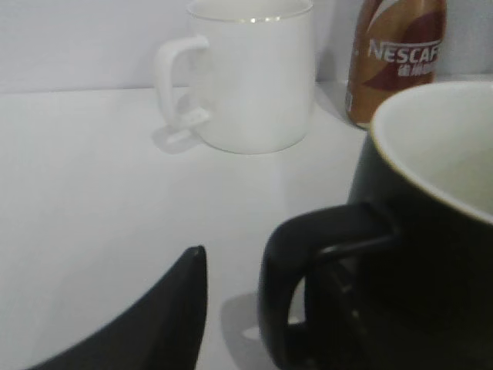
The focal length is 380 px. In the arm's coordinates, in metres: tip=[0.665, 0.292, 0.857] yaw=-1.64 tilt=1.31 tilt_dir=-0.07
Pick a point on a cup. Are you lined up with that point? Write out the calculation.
Cup: pixel (431, 223)
Spot straight below the gripper: (253, 345)
Gap right in the image ≈ 0.036 m
Gap up in the image ≈ -0.018 m, ignoring height (the point only appears above the landing spot because of the viewpoint)
Image right, in the arm's axes = (cos(yaw), sin(yaw)) = (cos(-1.64), sin(-1.64)) = (-0.069, -0.998)
Image up, in the arm's axes = (-sin(yaw), cos(yaw)) = (0.998, -0.069)
Move = gap right · image right + gap up · image up = 0.036 · (-0.069, -0.998) + (-0.018) · (0.998, -0.069) = (-0.020, -0.035) m
Goal = tip + move = (0.665, 0.292) + (-0.020, -0.035) = (0.645, 0.257) m
Distance to move = √((-0.020)² + (-0.035)²) = 0.040 m
Lined up (within 0.02 m)? 0.040 ≥ 0.02, so no
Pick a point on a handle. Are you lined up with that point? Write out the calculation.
Handle: pixel (308, 263)
Spot straight below the gripper: (253, 345)
Gap right in the image ≈ 0.012 m
Gap up in the image ≈ -0.016 m, ignoring height (the point only appears above the landing spot because of the viewpoint)
Image right, in the arm's axes = (cos(yaw), sin(yaw)) = (cos(-1.64), sin(-1.64)) = (-0.069, -0.998)
Image up, in the arm's axes = (-sin(yaw), cos(yaw)) = (0.998, -0.069)
Move = gap right · image right + gap up · image up = 0.012 · (-0.069, -0.998) + (-0.016) · (0.998, -0.069) = (-0.017, -0.011) m
Goal = tip + move = (0.665, 0.292) + (-0.017, -0.011) = (0.648, 0.281) m
Distance to move = √((-0.017)² + (-0.011)²) = 0.02025 m
Lined up (within 0.02 m)? 0.02025 ≥ 0.02, so no
